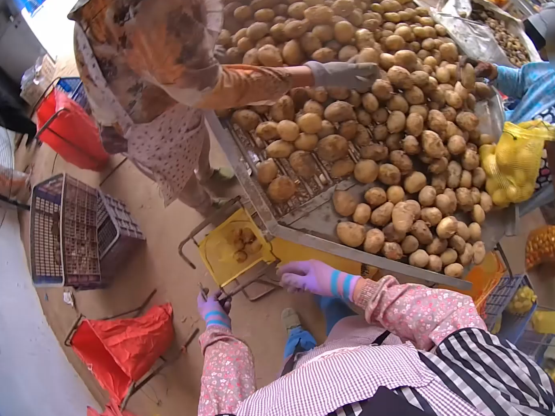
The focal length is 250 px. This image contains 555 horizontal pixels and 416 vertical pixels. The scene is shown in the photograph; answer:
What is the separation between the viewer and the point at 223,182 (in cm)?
137.1

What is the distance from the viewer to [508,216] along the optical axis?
538mm

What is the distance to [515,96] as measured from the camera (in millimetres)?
466

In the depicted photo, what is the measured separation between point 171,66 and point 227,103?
13.8cm

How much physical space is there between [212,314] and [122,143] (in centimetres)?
45.0

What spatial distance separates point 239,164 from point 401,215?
38.5cm

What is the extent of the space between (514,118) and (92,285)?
1877 millimetres

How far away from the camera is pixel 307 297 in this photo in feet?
4.357

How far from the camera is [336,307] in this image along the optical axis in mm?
961

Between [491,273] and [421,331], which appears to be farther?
[491,273]

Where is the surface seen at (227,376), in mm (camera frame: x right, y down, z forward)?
(-99, 289, 357)

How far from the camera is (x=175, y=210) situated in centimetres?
133.3

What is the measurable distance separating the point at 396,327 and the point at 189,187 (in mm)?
826

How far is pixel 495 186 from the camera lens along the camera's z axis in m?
0.514

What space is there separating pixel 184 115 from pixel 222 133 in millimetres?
117

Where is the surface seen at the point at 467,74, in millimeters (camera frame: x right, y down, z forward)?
(486, -368, 447)

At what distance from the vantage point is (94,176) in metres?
1.273

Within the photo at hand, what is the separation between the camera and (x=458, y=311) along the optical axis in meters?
0.276

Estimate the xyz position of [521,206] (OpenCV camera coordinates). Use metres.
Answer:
(0.821, -0.009, 0.540)
